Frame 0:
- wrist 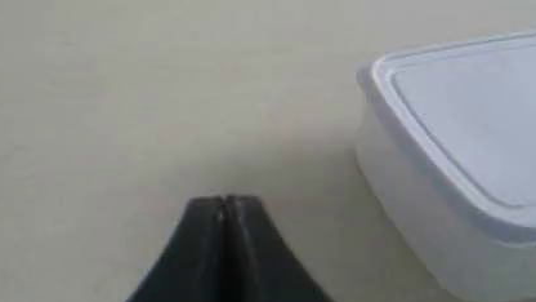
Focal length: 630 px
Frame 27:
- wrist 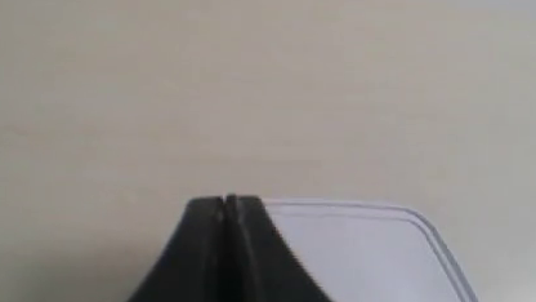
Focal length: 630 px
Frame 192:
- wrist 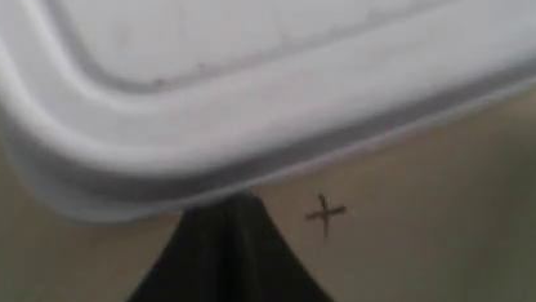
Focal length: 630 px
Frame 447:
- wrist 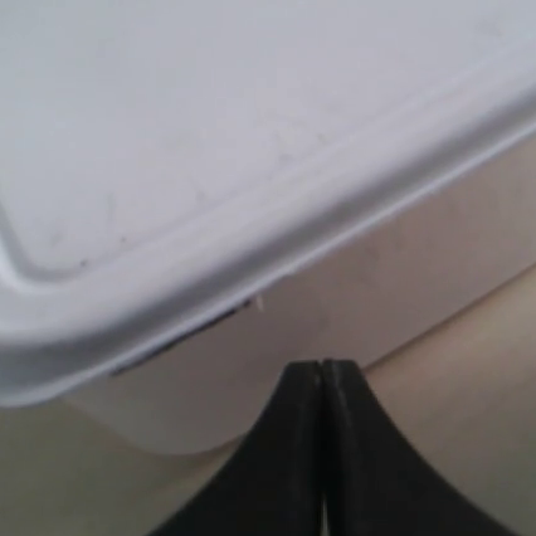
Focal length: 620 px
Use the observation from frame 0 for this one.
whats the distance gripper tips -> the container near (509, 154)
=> 22.3 centimetres.
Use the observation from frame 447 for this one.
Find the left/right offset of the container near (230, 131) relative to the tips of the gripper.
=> Approximately 1.6 centimetres to the left.
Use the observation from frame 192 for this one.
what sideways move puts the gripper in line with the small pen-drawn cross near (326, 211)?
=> About 2.4 centimetres to the right.
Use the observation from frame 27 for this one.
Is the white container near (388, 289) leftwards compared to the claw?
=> No.
